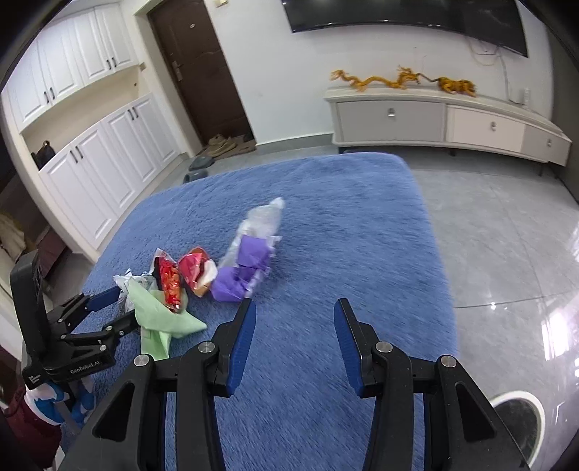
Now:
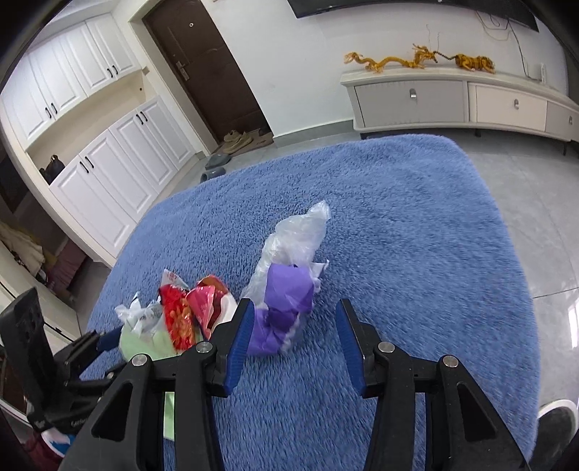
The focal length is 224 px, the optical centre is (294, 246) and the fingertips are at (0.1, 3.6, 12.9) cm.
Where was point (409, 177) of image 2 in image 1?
[355, 185]
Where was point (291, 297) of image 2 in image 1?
[253, 257]
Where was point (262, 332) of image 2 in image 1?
[232, 282]
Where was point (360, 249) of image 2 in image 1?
[307, 234]
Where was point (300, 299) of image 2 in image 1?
[259, 259]
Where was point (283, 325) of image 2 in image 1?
[246, 276]
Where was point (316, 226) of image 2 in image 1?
[274, 213]
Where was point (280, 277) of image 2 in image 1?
[247, 244]
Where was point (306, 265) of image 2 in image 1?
[266, 239]
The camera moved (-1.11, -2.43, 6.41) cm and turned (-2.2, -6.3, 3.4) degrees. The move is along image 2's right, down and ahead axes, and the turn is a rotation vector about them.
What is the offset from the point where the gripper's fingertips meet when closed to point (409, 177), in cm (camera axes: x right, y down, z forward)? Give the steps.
In image 1: (355, 185)
Lens distortion: too large to triangulate
Depth by eye: about 18.1 cm
Right of the camera: about 10.7 cm
Down from the camera: about -6.5 cm
From the fingertips = (right, down, depth) - fingertips = (10.7, -6.5, 18.1) - (0.1, 3.6, 12.9) = (10.6, -10.1, 5.2) cm
Between the fingers? no
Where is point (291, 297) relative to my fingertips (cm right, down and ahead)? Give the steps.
In image 1: (253, 257)
Lens distortion: small
Corrected for the turn = (253, 257) rotated by (2.2, 6.3, -3.4) degrees = (279, 250)
Parallax in y = 250 - 297 = -47 px
Pixels from centre = 250 - 246 = 4 px
Depth = (focal length * move down - pixels from centre * move ahead) / parallax = (224 * (-2.43) - 4 * 6.41) / (-47) = (-544.32 - 25.64) / (-47) = -569.96 / (-47) = 12.1 cm
Right of the camera = (x - centre x) * depth / focal length = (291 - 294) * 12.1 / 224 = -0.2 cm
Down from the camera = (y - centre y) * depth / focal length = (297 - 246) * 12.1 / 224 = 2.8 cm
From the fingertips = (right, down, depth) - fingertips = (-0.2, 2.8, 12.1) - (0.1, 3.6, 12.9) = (-0.3, -0.8, -0.8) cm
Between the fingers? maybe
